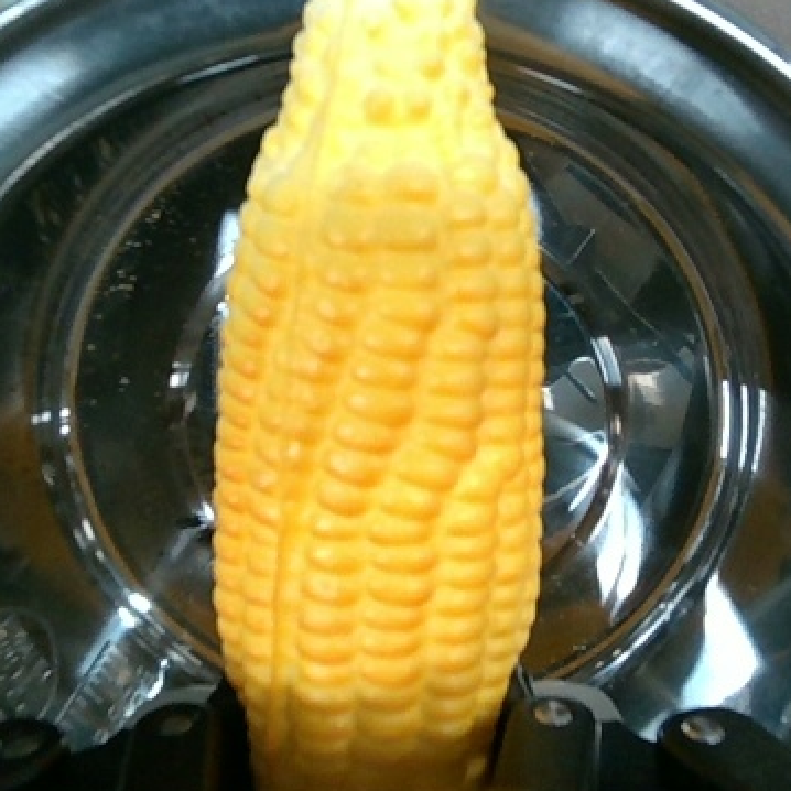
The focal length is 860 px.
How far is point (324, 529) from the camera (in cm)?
10.2
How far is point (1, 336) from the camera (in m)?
0.163
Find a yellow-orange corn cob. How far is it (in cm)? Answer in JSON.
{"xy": [380, 459], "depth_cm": 10.0}
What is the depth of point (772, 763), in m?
0.103
